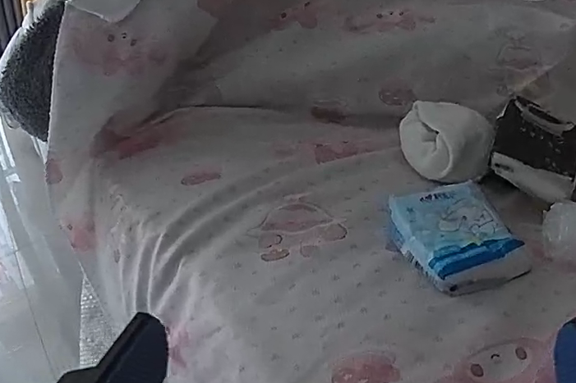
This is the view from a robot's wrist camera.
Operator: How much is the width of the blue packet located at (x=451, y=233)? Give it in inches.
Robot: 2.3 inches
